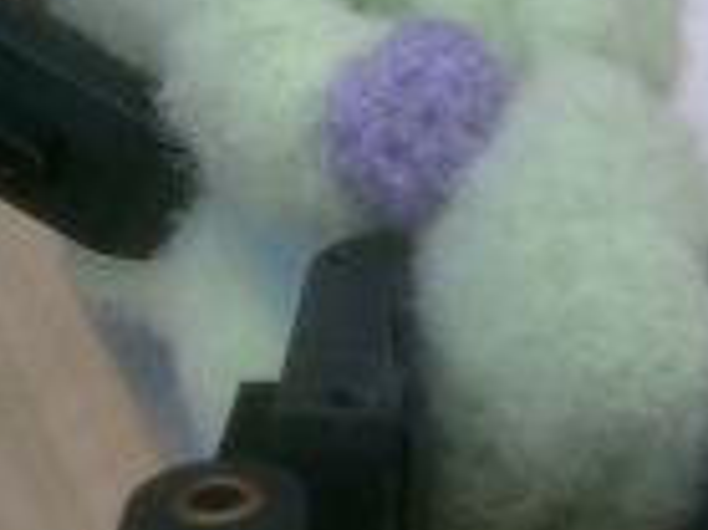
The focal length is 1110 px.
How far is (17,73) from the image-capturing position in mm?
112

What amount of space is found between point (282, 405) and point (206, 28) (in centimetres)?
4.0

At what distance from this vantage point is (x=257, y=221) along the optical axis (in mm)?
108

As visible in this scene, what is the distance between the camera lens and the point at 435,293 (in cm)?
8.7

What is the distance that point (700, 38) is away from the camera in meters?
0.279

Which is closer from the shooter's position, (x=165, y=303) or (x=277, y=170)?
(x=277, y=170)

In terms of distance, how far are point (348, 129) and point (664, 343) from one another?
0.109 ft

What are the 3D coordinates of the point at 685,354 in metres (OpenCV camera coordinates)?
(0.023, 0.006, 0.075)

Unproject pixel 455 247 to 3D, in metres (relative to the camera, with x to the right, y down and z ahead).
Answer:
(0.008, -0.001, 0.088)

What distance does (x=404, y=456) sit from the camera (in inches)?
2.99

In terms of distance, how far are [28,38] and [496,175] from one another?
51 mm

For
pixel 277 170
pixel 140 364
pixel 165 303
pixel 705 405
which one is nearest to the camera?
pixel 705 405

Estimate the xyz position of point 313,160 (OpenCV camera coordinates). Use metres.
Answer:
(-0.003, -0.009, 0.095)

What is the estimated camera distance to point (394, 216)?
0.095 m

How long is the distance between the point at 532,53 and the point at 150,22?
0.117ft

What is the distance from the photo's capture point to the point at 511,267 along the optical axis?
0.268ft

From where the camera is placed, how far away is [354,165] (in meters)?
0.094

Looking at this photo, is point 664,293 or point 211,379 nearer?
point 664,293

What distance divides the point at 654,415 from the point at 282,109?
41mm

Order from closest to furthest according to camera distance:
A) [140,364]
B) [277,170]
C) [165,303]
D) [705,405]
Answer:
[705,405] → [277,170] → [165,303] → [140,364]

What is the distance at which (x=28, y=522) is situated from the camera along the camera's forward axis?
28.6 cm

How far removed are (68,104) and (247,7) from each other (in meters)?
0.021
